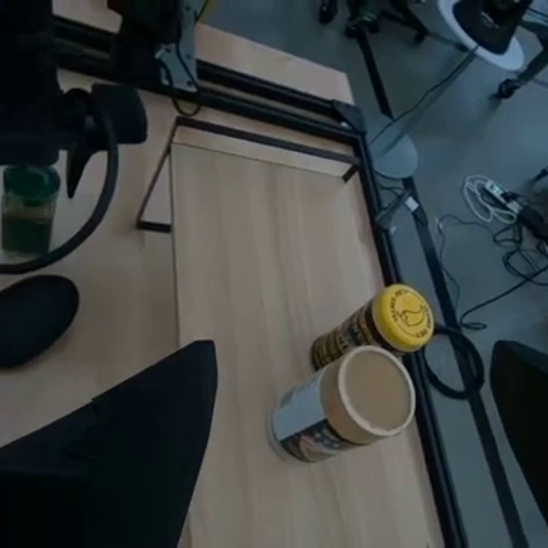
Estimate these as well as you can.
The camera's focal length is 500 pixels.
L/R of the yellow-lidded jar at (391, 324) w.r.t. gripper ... Right.
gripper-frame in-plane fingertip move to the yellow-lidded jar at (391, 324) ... Right 4.9 centimeters; down 10.1 centimeters.
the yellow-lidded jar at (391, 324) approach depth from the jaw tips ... 22.3 centimeters.
